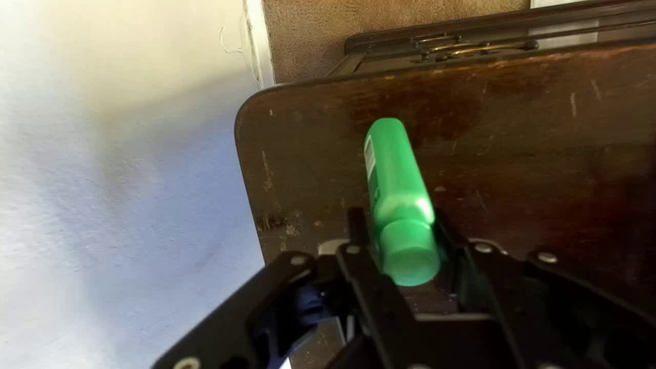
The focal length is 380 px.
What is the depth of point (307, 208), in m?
0.25
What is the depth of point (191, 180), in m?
0.61
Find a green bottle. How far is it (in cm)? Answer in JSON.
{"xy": [397, 175], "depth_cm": 16.6}
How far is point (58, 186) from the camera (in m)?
0.38
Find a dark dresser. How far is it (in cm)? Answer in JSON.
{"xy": [538, 128], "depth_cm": 20.5}
